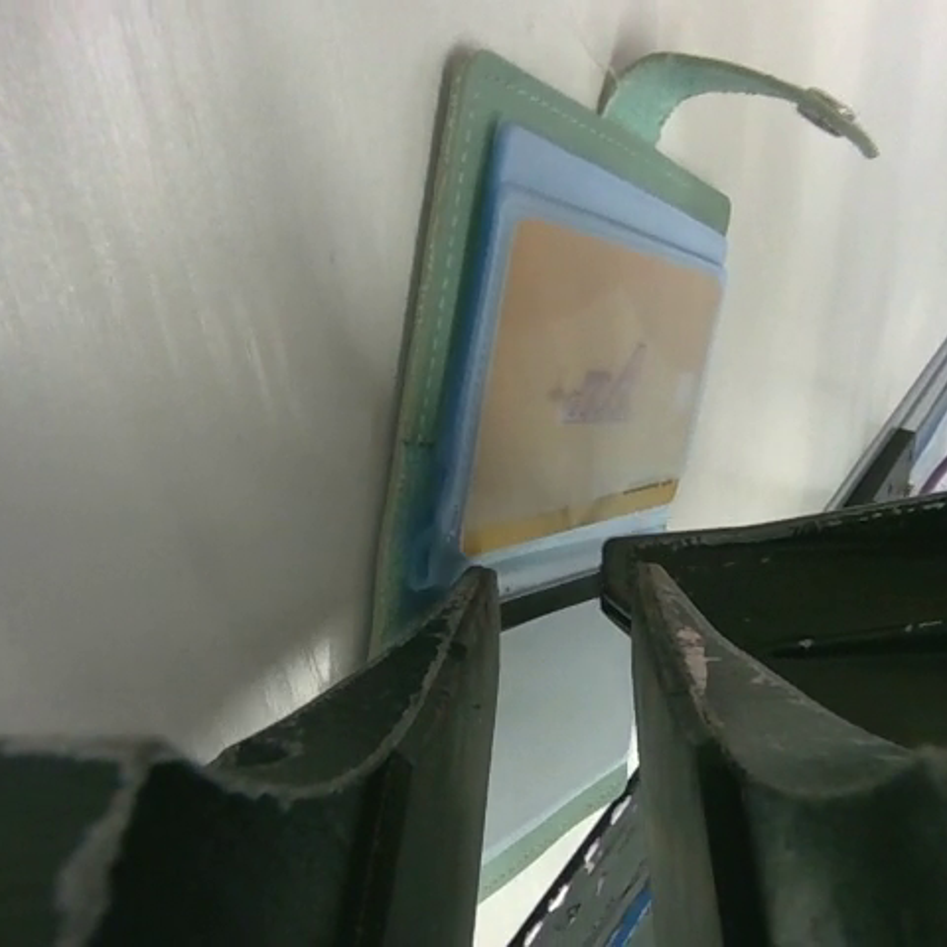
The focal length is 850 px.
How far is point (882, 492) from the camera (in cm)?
43.8
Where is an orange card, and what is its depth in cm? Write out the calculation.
Position in the image: (594, 385)
Edge pixels: (570, 527), (619, 245)
Apparent span = √((619 - 570)² + (527 - 245)²) = 286 px
Real span ≈ 5.4 cm
Distance = focal length × real span / apparent span = 850 × 5.4 / 286 = 16.0 cm
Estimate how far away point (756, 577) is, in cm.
15.6
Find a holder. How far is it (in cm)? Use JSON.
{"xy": [421, 395], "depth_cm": 12.7}
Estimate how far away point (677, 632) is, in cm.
10.7
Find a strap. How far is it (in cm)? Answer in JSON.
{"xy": [713, 81], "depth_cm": 16.5}
